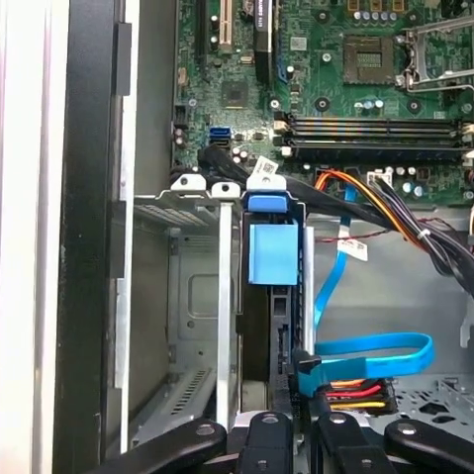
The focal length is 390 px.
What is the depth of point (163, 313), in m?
0.30
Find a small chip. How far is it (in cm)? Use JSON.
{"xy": [233, 89], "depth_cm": 31.7}
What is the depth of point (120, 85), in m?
0.16
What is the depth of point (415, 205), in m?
0.32
